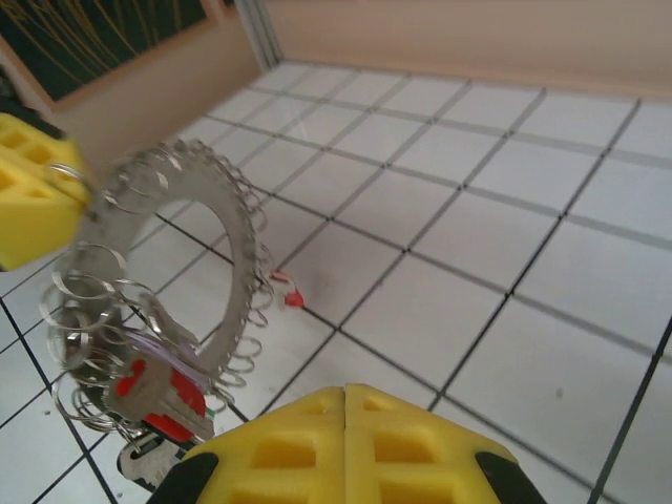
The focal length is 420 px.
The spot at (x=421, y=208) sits 0.42m from the camera.
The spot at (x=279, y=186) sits 0.51m from the camera.
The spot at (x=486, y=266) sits 0.35m from the camera.
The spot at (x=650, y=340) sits 0.27m from the camera.
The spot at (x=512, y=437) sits 0.26m from the camera.
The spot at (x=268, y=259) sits 0.42m from the camera.
